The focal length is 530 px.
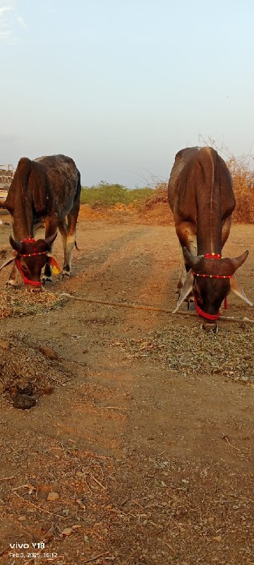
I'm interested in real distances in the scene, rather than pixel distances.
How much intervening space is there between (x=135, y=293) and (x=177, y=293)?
2.23 ft

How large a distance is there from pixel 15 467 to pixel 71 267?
7.45 metres

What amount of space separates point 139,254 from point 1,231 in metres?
5.58

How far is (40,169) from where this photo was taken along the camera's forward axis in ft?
28.0

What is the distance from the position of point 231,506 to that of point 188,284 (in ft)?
10.9

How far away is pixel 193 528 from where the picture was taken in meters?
2.59

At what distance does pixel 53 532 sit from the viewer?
8.26ft

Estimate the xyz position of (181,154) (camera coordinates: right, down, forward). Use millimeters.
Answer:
(922, -2160, 8898)

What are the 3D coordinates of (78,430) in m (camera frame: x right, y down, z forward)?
(-0.32, 0.98, 3.50)

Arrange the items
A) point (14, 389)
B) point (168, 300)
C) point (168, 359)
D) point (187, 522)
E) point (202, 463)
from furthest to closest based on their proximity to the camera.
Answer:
1. point (168, 300)
2. point (168, 359)
3. point (14, 389)
4. point (202, 463)
5. point (187, 522)

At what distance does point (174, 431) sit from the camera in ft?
11.7

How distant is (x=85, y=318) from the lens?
259 inches

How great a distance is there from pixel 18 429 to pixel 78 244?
10636 millimetres

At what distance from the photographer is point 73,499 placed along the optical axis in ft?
9.08

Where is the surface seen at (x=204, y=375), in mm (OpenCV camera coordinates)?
(687, 825, 4688)

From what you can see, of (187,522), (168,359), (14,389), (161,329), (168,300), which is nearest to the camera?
(187,522)

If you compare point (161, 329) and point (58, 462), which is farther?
point (161, 329)

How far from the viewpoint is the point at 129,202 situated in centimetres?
2356

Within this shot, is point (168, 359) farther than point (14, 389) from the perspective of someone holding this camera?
Yes

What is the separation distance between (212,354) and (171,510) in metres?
2.59

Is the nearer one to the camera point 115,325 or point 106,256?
point 115,325

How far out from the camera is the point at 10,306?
6926 mm

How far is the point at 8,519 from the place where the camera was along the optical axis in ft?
8.49
